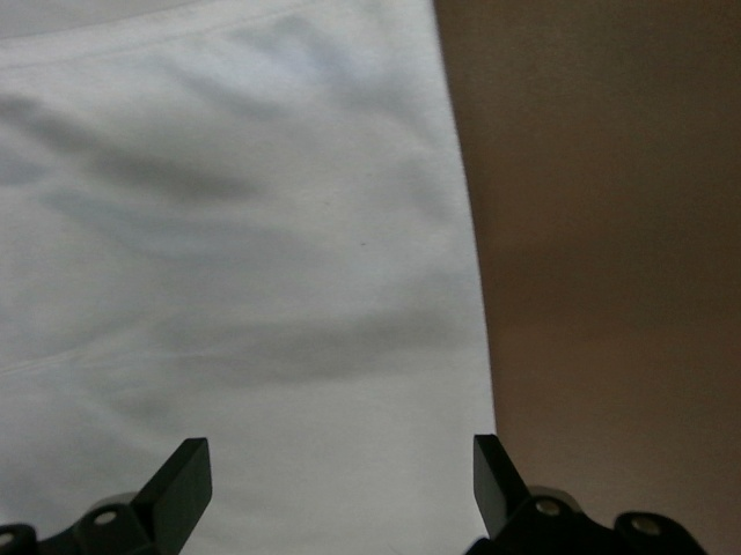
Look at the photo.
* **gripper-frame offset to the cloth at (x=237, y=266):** 5.5 centimetres left, then 5.9 centimetres up, then 6.3 centimetres forward
